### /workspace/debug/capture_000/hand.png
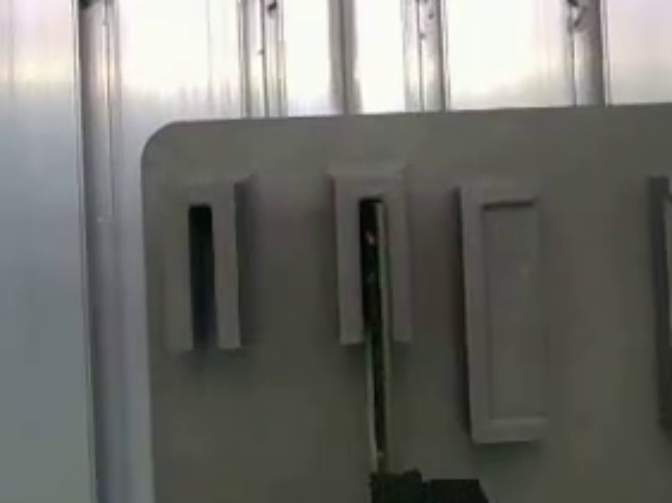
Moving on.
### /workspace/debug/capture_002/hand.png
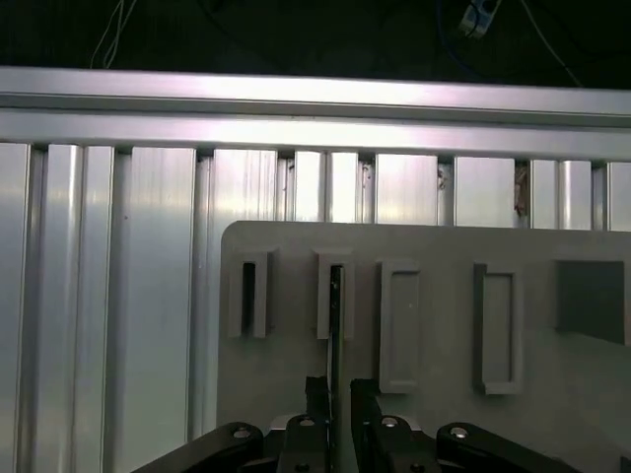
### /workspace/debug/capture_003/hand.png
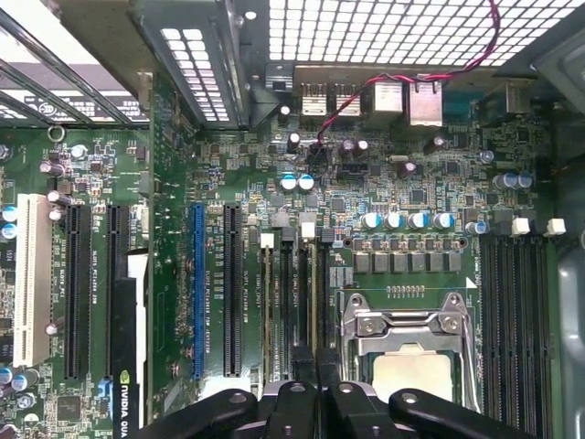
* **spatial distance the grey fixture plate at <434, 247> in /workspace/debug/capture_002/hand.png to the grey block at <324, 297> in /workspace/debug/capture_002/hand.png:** 5.9 cm
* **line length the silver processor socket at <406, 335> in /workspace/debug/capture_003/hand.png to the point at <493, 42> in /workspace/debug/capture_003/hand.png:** 14.4 cm
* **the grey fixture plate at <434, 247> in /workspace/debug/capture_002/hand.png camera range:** 18.4 cm
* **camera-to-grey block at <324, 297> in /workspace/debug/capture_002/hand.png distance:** 16.5 cm
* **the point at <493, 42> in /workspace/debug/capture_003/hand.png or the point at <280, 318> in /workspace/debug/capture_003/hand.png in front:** the point at <493, 42> in /workspace/debug/capture_003/hand.png
